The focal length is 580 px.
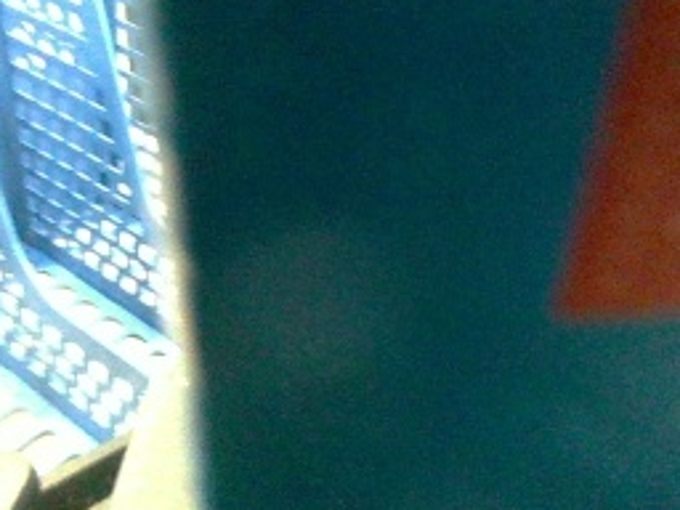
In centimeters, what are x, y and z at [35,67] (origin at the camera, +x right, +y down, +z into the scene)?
(-18.9, -11.7, 35.5)

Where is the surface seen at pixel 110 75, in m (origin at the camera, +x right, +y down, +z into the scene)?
(-0.131, -0.102, 0.326)

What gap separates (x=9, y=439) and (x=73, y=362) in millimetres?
59

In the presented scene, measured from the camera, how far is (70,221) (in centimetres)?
39.9

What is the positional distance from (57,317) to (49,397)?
0.068 metres

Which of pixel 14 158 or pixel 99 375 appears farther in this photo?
pixel 14 158

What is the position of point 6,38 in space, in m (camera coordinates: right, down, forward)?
(-0.208, -0.135, 0.355)

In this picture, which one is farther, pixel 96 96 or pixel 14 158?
pixel 14 158

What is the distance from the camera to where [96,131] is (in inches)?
13.85

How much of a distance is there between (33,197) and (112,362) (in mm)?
183

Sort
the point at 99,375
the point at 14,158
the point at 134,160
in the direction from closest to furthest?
1. the point at 99,375
2. the point at 134,160
3. the point at 14,158

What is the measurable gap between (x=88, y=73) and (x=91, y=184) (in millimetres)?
72

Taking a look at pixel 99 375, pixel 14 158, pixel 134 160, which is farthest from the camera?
pixel 14 158

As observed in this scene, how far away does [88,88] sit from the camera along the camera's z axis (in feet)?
1.118

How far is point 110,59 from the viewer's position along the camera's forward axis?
32.1 centimetres

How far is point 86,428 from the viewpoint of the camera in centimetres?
32.5

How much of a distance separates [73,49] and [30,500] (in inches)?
13.00

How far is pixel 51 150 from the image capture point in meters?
0.379

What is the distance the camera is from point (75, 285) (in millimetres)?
417

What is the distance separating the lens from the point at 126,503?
63 mm

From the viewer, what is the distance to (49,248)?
1.399 ft

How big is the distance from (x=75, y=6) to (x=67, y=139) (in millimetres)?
84
